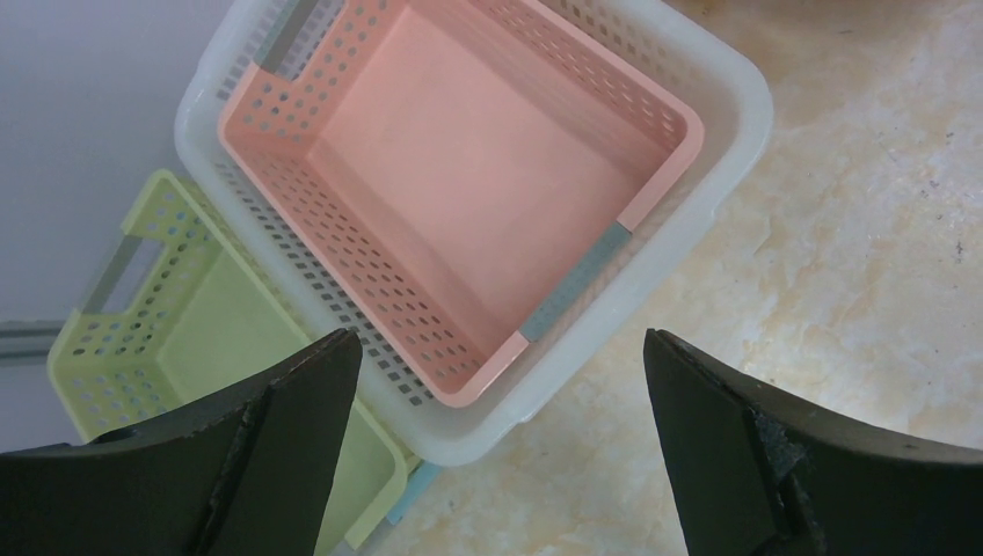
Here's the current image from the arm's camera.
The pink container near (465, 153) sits 26.8 cm from the gripper's fingertips.
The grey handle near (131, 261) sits 37.8 cm from the gripper's fingertips.
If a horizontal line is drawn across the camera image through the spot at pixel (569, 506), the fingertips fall above it.
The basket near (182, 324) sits 42.7 cm from the gripper's fingertips.
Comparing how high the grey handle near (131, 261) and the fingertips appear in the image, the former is higher.
